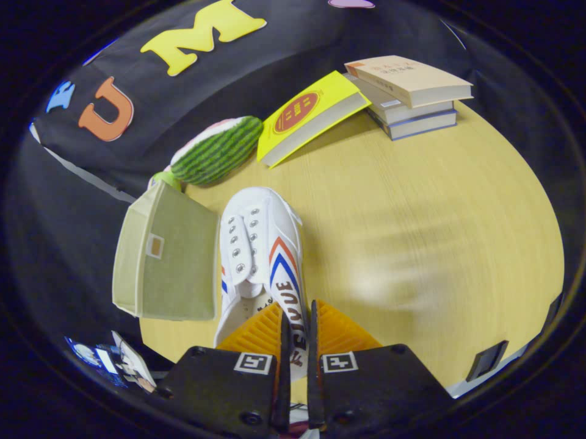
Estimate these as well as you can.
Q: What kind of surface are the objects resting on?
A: A light wooden tabletop
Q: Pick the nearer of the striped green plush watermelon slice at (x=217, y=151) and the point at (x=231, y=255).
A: The point at (x=231, y=255).
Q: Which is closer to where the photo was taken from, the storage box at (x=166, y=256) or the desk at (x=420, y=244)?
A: The desk.
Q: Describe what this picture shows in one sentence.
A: A gripper reaches toward a white sneaker on a table that also holds a green fabric bin, a watermelon-patterned item and some books, with colorful letters on a dark cloth behind.
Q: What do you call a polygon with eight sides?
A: An octagon
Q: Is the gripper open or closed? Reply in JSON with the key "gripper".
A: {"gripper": "closed"}
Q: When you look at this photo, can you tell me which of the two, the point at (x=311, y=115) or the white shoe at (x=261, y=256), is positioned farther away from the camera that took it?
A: The point at (x=311, y=115).
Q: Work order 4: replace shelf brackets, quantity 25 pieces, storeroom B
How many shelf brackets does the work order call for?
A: The work order calls for 25 pieces.
